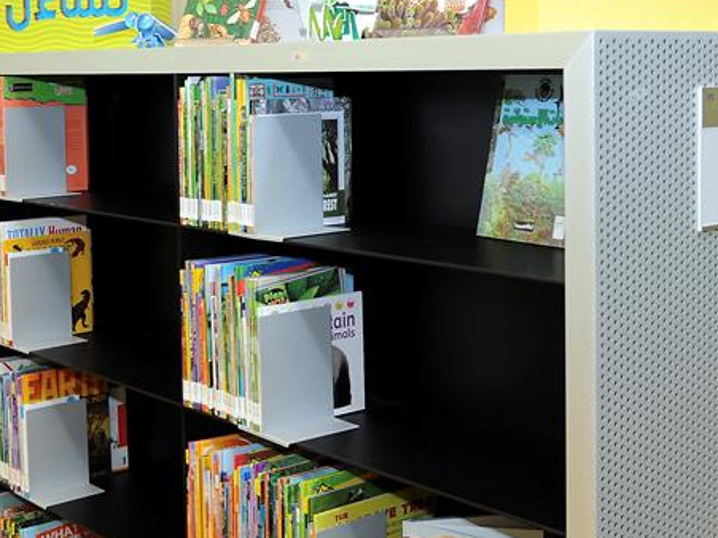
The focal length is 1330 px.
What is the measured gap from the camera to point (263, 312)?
2643 millimetres

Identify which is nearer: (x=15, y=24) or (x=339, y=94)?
(x=339, y=94)

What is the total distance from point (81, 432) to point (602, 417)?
195 centimetres

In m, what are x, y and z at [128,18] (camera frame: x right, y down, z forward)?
(-0.59, -0.64, 3.35)

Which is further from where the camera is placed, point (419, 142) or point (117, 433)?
point (117, 433)

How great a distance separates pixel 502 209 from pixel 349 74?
52cm

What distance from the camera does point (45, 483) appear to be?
3.56 metres

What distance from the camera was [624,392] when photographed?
2084mm

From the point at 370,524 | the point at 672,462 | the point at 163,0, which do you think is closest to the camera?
the point at 672,462

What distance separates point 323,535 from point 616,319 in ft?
2.71

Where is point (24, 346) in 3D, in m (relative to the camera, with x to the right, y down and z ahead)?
(-0.90, 0.21, 3.56)

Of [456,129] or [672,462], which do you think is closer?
[672,462]

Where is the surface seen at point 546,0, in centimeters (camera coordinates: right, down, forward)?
(30, -44, 217)

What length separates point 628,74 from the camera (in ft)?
6.72

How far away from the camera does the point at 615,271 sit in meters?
2.05

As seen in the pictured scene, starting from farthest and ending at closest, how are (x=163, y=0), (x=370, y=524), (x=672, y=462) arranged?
(x=163, y=0), (x=370, y=524), (x=672, y=462)

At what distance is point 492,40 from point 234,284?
85cm

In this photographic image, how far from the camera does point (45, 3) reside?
12.0ft

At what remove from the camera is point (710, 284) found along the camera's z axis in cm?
225

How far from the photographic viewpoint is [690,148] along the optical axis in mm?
2178

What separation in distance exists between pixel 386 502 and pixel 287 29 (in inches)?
41.6

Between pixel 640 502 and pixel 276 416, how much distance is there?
84 cm

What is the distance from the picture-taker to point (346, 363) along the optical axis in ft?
9.29
